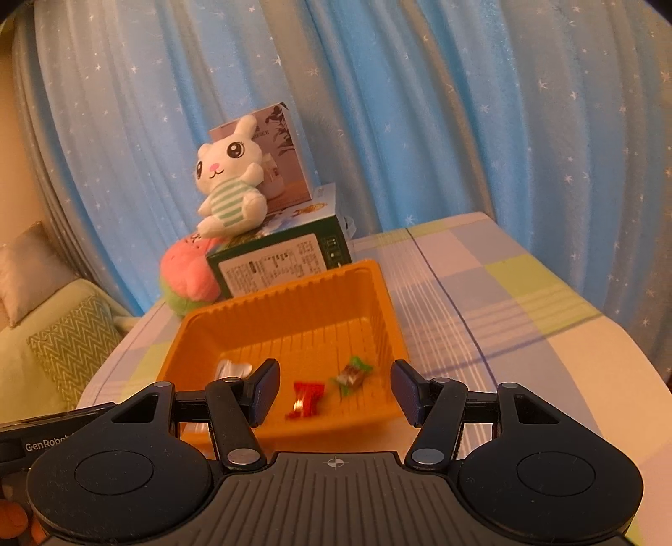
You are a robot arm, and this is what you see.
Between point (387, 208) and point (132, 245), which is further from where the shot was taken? point (132, 245)
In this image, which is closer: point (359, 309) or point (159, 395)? point (159, 395)
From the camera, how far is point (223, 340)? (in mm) 413
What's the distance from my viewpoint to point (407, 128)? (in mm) 635
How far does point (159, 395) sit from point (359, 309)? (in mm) 323
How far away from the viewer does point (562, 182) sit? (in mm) 529
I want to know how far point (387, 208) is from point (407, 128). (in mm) 198
